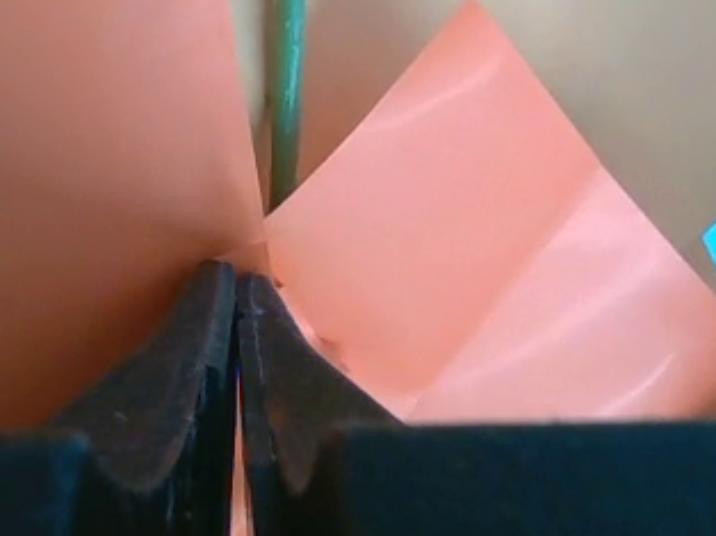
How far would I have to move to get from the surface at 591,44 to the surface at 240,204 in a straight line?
Approximately 0.115 meters
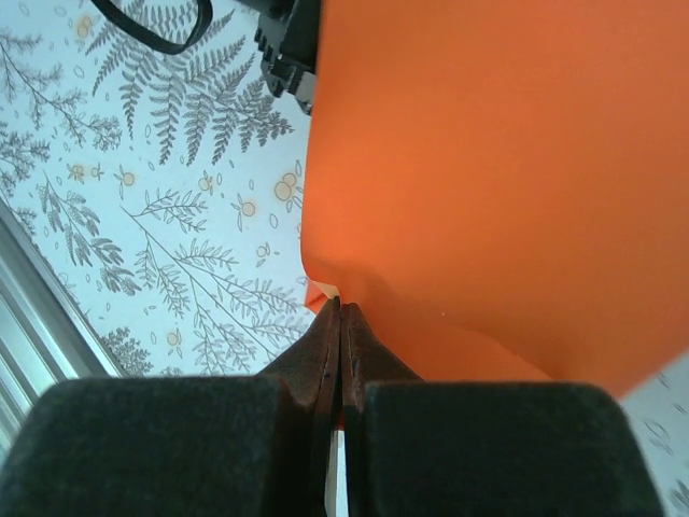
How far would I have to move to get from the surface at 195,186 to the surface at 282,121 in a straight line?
Approximately 0.068 meters
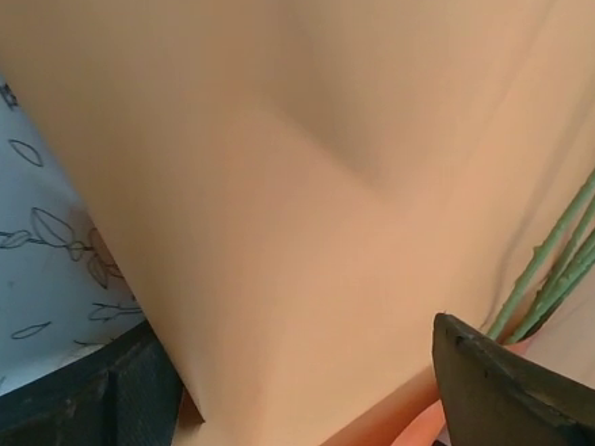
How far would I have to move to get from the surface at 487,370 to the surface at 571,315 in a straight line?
Approximately 0.324 meters
